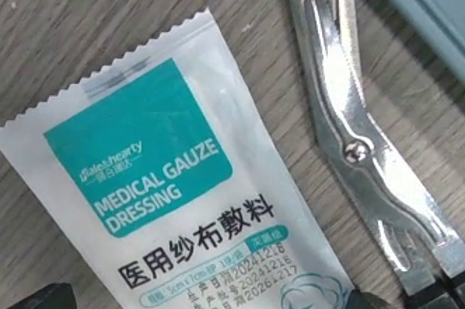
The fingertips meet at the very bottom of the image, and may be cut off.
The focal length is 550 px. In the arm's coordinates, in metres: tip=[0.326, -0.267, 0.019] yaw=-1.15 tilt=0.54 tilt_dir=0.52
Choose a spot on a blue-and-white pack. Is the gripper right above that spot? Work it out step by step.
Blue-and-white pack: pixel (151, 160)
Going straight down, the gripper lands at: (208, 293)
Gap right in the picture ≈ -0.015 m
Gap up in the picture ≈ 0.038 m
Picture right, in the arm's axes = (cos(yaw), sin(yaw)) = (cos(-1.15), sin(-1.15)) = (0.408, -0.913)
Picture up, in the arm's axes = (-sin(yaw), cos(yaw)) = (0.913, 0.408)
Move = gap right × picture right + gap up × picture up = -0.015 × (0.408, -0.913) + 0.038 × (0.913, 0.408) = (0.029, 0.029) m
New position = tip + move = (0.326, -0.267) + (0.029, 0.029) = (0.355, -0.238) m
Length of the move = √(0.029² + 0.029²) = 0.041 m
Lined up (within 0.02 m)? 0.041 ≥ 0.02, so no
